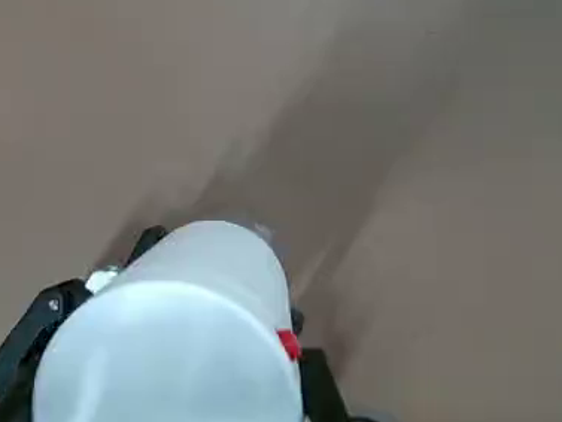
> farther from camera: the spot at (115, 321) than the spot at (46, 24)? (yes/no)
No
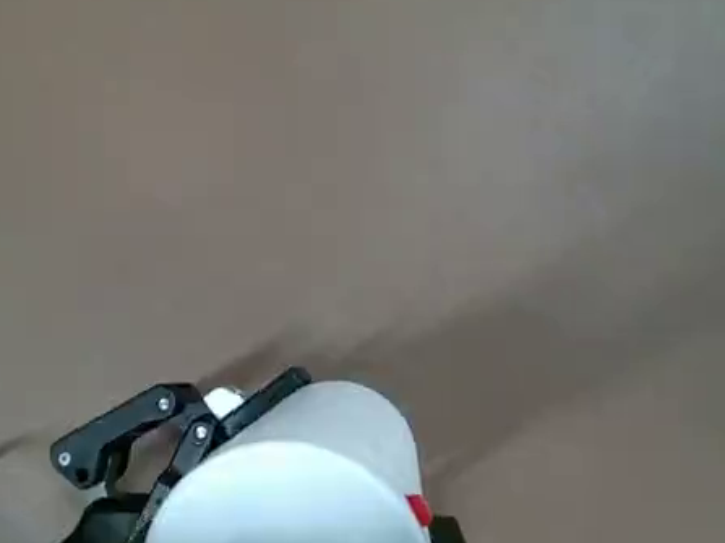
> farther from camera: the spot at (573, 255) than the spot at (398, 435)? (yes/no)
Yes
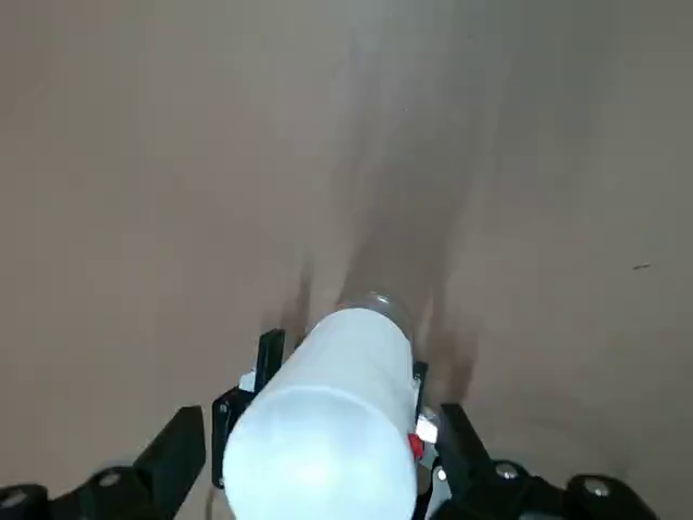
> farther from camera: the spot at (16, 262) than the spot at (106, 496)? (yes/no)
Yes
